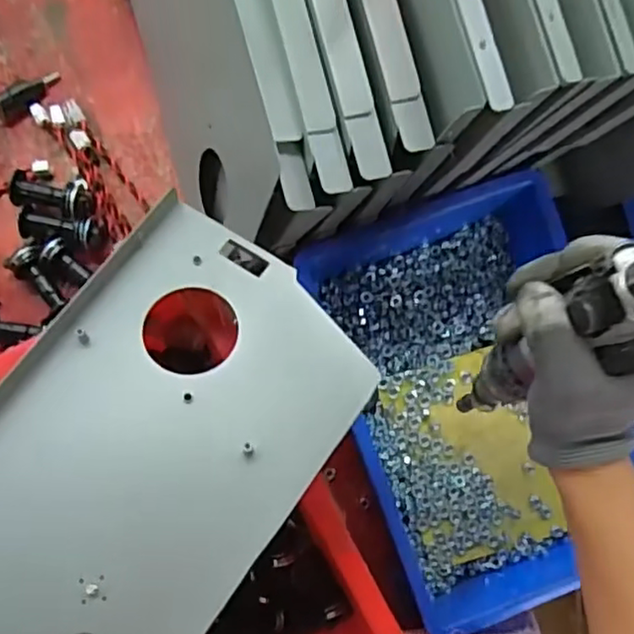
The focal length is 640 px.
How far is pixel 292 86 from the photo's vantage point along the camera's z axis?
0.409 metres

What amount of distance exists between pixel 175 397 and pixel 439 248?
294 mm

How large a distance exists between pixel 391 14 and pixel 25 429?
317 mm

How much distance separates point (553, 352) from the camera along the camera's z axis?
12.42 inches

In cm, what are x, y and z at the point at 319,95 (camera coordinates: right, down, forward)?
(0.0, -12.5, 40.8)

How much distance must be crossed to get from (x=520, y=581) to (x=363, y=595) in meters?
0.177

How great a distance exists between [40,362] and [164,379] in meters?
0.069

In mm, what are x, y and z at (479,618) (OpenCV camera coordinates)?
(118, 220, 435)

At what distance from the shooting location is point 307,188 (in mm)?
410

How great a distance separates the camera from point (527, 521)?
507 mm

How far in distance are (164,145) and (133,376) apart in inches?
11.08

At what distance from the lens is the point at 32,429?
33.4cm

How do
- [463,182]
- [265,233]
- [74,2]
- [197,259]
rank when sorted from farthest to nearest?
1. [74,2]
2. [463,182]
3. [265,233]
4. [197,259]

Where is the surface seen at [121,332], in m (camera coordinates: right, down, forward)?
(-0.111, 0.011, 0.359)

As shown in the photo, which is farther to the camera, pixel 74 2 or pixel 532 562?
pixel 74 2

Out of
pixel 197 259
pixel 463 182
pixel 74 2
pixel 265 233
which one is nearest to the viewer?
pixel 197 259

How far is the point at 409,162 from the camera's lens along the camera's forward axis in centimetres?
42.1

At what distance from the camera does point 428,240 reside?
0.556 metres

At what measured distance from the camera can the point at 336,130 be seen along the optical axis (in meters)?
0.408

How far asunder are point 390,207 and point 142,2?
26.8 centimetres

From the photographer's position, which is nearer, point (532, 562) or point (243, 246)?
point (243, 246)

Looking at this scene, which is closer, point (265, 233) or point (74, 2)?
point (265, 233)

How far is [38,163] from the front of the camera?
557 millimetres
